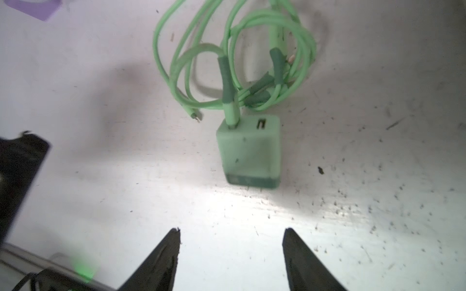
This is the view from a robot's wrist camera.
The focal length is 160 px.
Measured from the camera, the green charger at (248, 134) is 4 inches away.
To face the green charger at (248, 134) head-on, the hand should translate 0 inches to the right and 2 inches up.
